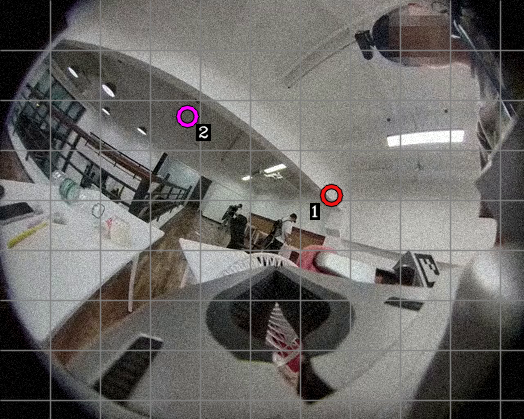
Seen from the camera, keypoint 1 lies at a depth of 2.5 m.
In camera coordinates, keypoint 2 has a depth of 3.3 m.
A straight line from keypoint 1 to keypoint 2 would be 5.2 m long.
